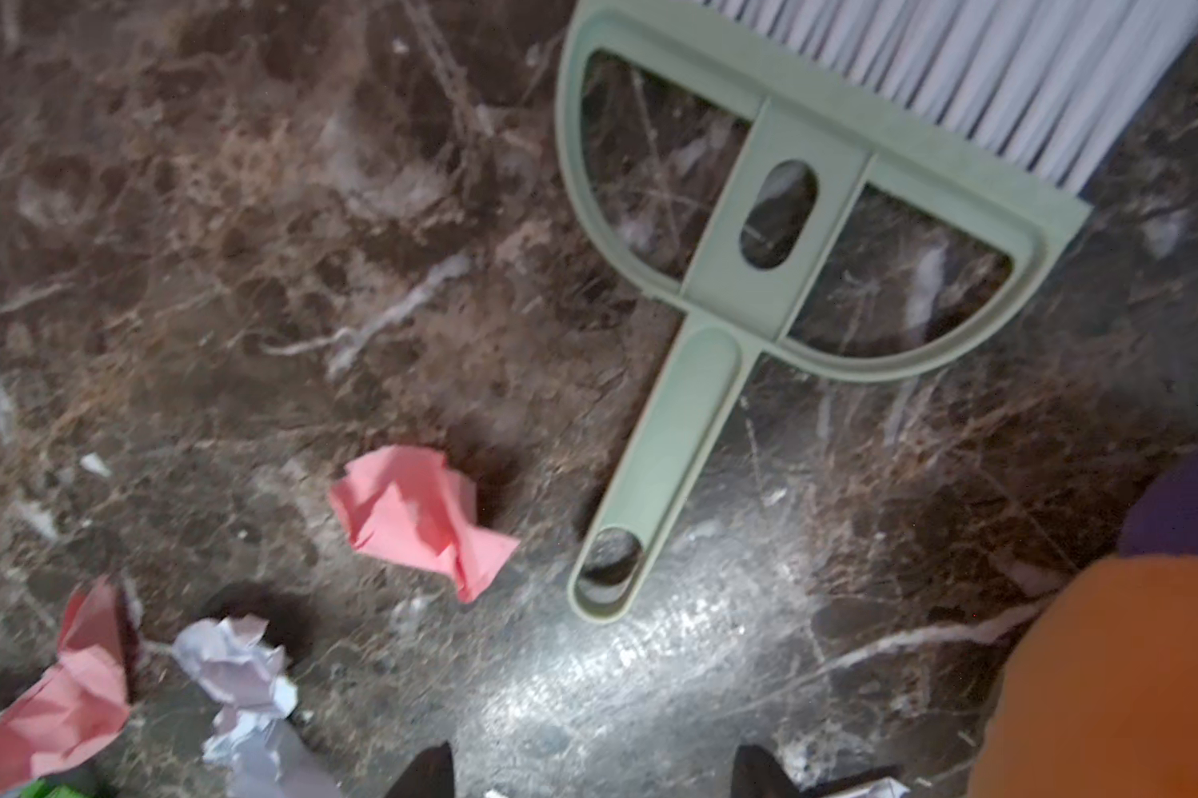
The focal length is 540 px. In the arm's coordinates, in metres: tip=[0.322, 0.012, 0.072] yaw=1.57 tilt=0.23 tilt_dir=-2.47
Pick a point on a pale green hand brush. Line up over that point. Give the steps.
Pale green hand brush: pixel (807, 179)
Going straight down, the gripper lands at: (612, 603)
Error right in the image: about 0.042 m
Error up in the image: about 0.099 m
Image right, in the arm's axes = (cos(yaw), sin(yaw)) = (cos(1.57), sin(1.57)) = (0.001, 1.000)
Image up, in the arm's axes = (-sin(yaw), cos(yaw)) = (-1.000, 0.001)
Move = error right * image right + error up * image up = 0.042 * (0.001, 1.000) + 0.099 * (-1.000, 0.001) = (-0.099, 0.042) m
New position = tip + move = (0.322, 0.012) + (-0.099, 0.042) = (0.223, 0.054) m
Distance to move = sqrt((-0.099)^2 + 0.042^2) = 0.108 m
Lined up before the move (within 0.02 m)? 0.108 >= 0.02, so no
